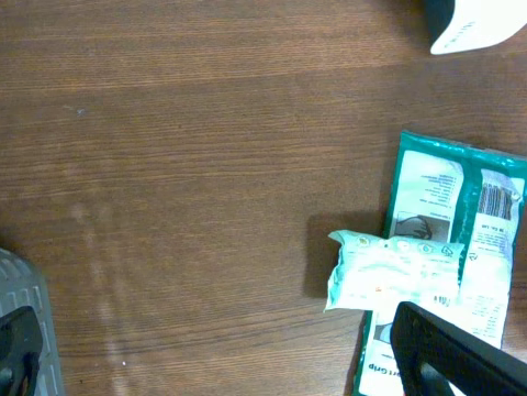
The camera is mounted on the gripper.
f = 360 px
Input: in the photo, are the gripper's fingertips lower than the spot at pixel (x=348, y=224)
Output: Yes.
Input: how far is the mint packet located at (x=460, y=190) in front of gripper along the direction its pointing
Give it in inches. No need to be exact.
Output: 10 inches.
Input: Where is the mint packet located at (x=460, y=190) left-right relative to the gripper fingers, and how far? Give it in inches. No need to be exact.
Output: 10 inches right.
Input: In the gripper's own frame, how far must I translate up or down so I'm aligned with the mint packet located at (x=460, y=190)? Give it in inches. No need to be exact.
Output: 3 inches down.
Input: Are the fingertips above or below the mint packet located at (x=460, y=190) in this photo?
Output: Below.
